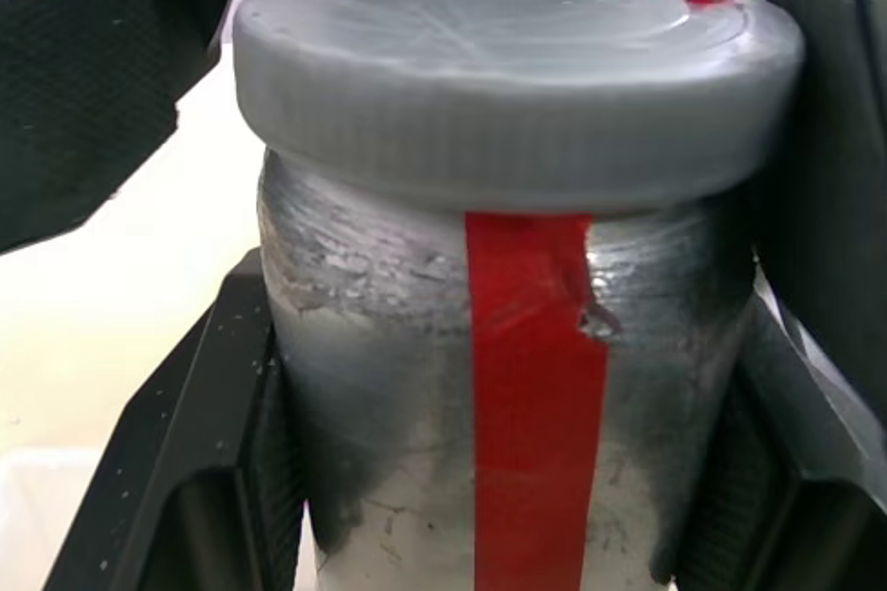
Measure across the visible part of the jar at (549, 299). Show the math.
True span ≈ 4.2 cm
Opposite edges: (269, 299), (749, 299)
Span in the image = 749 - 269 = 480 px
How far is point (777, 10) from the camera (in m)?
0.06
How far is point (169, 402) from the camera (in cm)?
6.4
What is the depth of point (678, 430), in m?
0.06
